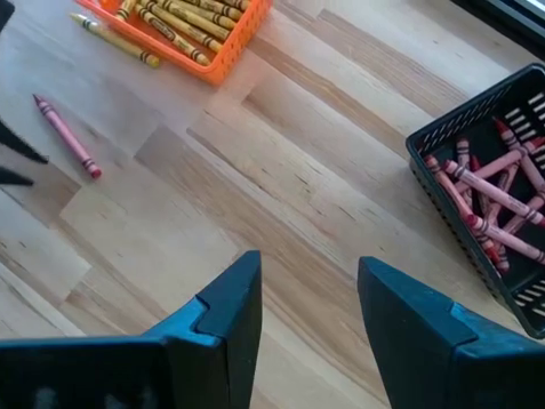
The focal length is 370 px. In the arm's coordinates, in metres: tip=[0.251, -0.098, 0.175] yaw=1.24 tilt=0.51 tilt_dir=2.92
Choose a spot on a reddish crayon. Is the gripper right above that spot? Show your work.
Reddish crayon: at (533, 173)
Going straight down, the gripper lands at: (312, 265)
Error right in the image ~ 0.172 m
Error up in the image ~ 0.072 m
Image right, in the arm's axes = (cos(yaw), sin(yaw)) = (cos(1.24), sin(1.24)) = (0.325, 0.946)
Image up, in the arm's axes = (-sin(yaw), cos(yaw)) = (-0.946, 0.325)
Move = error right * image right + error up * image up = 0.172 * (0.325, 0.946) + 0.072 * (-0.946, 0.325) = (-0.012, 0.186) m
New position = tip + move = (0.251, -0.098) + (-0.012, 0.186) = (0.239, 0.088) m
Length of the move = sqrt((-0.012)**2 + 0.186**2) = 0.186 m
Lined up (within 0.02 m)? 0.186 >= 0.02, so no
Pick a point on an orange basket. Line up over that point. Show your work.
Orange basket: at (134, 29)
Going straight down, the gripper lands at: (312, 265)
Error right in the image ~ -0.139 m
Error up in the image ~ 0.184 m
Image right, in the arm's axes = (cos(yaw), sin(yaw)) = (cos(1.24), sin(1.24)) = (0.325, 0.946)
Image up, in the arm's axes = (-sin(yaw), cos(yaw)) = (-0.946, 0.325)
Move = error right * image right + error up * image up = -0.139 * (0.325, 0.946) + 0.184 * (-0.946, 0.325) = (-0.219, -0.072) m
New position = tip + move = (0.251, -0.098) + (-0.219, -0.072) = (0.032, -0.170) m
Length of the move = sqrt((-0.219)**2 + (-0.072)**2) = 0.231 m
Already lined up (within 0.02 m)? 0.231 >= 0.02, so no
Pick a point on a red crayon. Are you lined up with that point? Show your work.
Red crayon: at (57, 123)
Going straight down, the gripper lands at: (312, 265)
Error right in the image ~ -0.214 m
Error up in the image ~ 0.117 m
Image right, in the arm's axes = (cos(yaw), sin(yaw)) = (cos(1.24), sin(1.24)) = (0.325, 0.946)
Image up, in the arm's axes = (-sin(yaw), cos(yaw)) = (-0.946, 0.325)
Move = error right * image right + error up * image up = -0.214 * (0.325, 0.946) + 0.117 * (-0.946, 0.325) = (-0.180, -0.164) m
New position = tip + move = (0.251, -0.098) + (-0.180, -0.164) = (0.071, -0.262) m
Length of the move = sqrt((-0.180)**2 + (-0.164)**2) = 0.244 m
Lined up (within 0.02 m)? 0.244 >= 0.02, so no
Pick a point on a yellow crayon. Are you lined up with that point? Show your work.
Yellow crayon: at (93, 27)
Going straight down, the gripper lands at: (312, 265)
Error right in the image ~ -0.190 m
Error up in the image ~ 0.205 m
Image right, in the arm's axes = (cos(yaw), sin(yaw)) = (cos(1.24), sin(1.24)) = (0.325, 0.946)
Image up, in the arm's axes = (-sin(yaw), cos(yaw)) = (-0.946, 0.325)
Move = error right * image right + error up * image up = -0.190 * (0.325, 0.946) + 0.205 * (-0.946, 0.325) = (-0.256, -0.113) m
New position = tip + move = (0.251, -0.098) + (-0.256, -0.113) = (-0.005, -0.211) m
Length of the move = sqrt((-0.256)**2 + (-0.113)**2) = 0.280 m
Lined up (within 0.02 m)? 0.280 >= 0.02, so no
